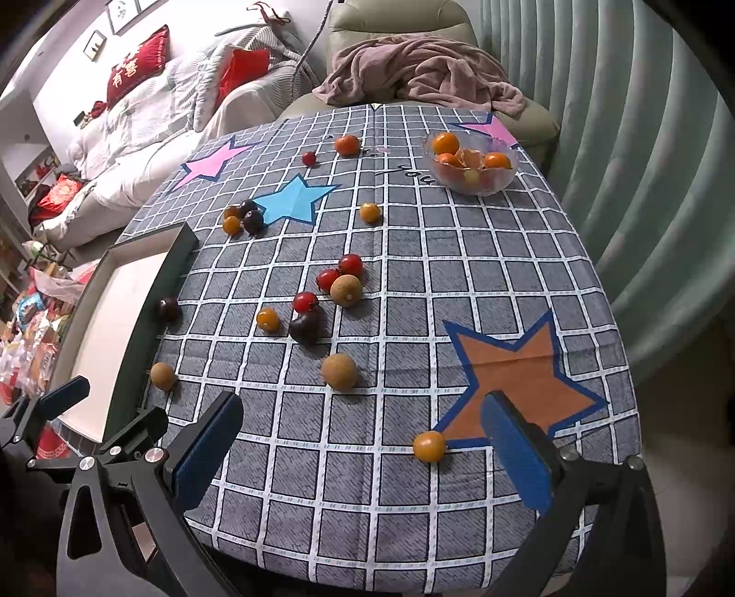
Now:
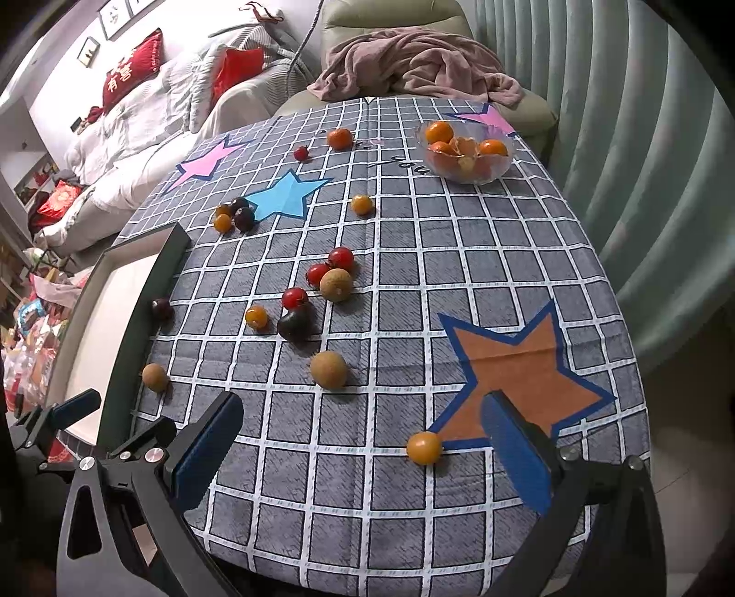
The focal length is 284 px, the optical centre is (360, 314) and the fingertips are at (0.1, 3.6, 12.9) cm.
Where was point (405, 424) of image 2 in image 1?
[411, 424]
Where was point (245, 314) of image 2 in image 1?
[255, 316]
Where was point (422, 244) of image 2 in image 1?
[428, 253]
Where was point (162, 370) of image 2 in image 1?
[170, 369]
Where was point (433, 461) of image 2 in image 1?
[437, 459]
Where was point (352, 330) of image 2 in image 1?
[361, 334]
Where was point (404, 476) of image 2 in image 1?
[409, 473]
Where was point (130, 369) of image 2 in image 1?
[136, 368]
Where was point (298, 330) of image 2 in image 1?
[309, 333]
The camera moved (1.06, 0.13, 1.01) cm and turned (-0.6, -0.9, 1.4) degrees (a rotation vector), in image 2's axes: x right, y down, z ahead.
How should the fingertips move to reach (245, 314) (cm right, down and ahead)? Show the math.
Match in image 1: (255, 316)
Lens distortion: too large to triangulate
Depth by eye ≈ 22.4 cm
Right of the camera ≈ -9.7 cm
Down from the camera ≈ 0.0 cm
From the fingertips = (right, down, depth) - fingertips = (-9.7, 0.0, 22.4) - (0.1, 3.6, 12.9) = (-9.8, -3.6, 9.5) cm
Between the fingers? no
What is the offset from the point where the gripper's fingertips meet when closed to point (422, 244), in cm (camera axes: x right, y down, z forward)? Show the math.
Match in image 1: (428, 253)
Lens distortion: small
With the camera's turn undone = (428, 253) rotated by (0.6, 0.9, -1.4) degrees = (431, 248)
Parallax in x = 431 - 422 = 9 px, too small to triangulate
Depth by eye ≈ 25.2 cm
Right of the camera ≈ 5.7 cm
Down from the camera ≈ -6.4 cm
From the fingertips = (right, down, depth) - fingertips = (5.7, -6.4, 25.2) - (0.1, 3.6, 12.9) = (5.6, -10.0, 12.3) cm
Between the fingers? no
